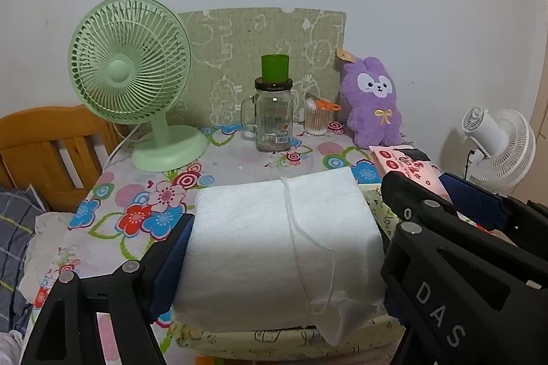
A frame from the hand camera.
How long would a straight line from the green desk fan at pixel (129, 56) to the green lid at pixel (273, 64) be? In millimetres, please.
246 millimetres
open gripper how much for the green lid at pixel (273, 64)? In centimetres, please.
4.8 centimetres
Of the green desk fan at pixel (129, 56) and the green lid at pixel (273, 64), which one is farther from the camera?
The green lid
